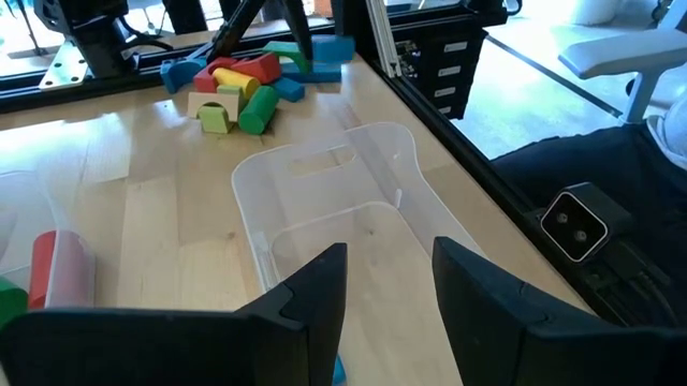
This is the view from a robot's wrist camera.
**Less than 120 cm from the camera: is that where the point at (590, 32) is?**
No.

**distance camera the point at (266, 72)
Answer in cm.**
44.5

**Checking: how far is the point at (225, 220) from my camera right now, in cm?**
31.7

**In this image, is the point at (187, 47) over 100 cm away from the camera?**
No.

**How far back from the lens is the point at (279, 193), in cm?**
33.9

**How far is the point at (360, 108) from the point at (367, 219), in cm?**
18.2

